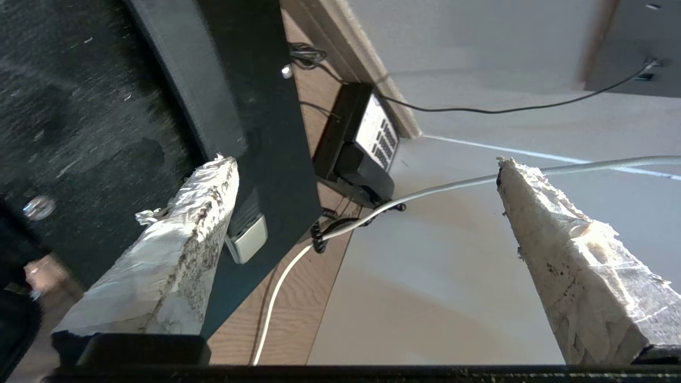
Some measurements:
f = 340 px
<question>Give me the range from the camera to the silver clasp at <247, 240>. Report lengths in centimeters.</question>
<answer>Around 22 centimeters.</answer>
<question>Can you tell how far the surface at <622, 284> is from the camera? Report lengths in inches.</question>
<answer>Around 3 inches.</answer>
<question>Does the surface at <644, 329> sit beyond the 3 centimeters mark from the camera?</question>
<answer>Yes.</answer>
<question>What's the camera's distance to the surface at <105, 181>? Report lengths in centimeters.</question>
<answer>Around 15 centimeters.</answer>
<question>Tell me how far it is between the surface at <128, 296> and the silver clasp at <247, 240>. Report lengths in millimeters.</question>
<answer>Around 151 millimeters.</answer>
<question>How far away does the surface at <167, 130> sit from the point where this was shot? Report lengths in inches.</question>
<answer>Around 6 inches.</answer>
